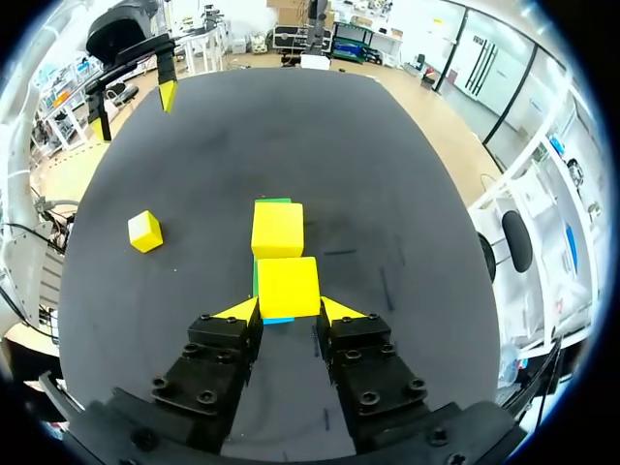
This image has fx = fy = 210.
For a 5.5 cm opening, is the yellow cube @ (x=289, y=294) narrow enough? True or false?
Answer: true
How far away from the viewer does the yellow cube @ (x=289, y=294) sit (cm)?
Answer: ~9.8 cm
